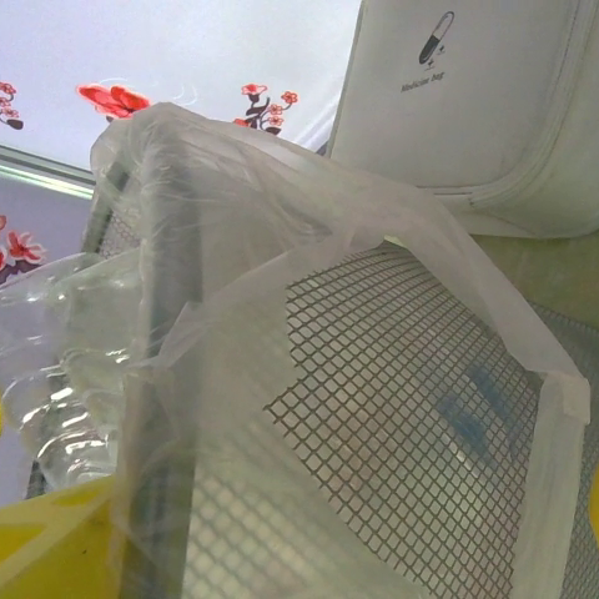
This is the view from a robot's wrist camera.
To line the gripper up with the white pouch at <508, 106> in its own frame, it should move 0.083 metres to the right and 0.056 metres up.
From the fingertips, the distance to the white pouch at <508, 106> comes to 0.259 metres.
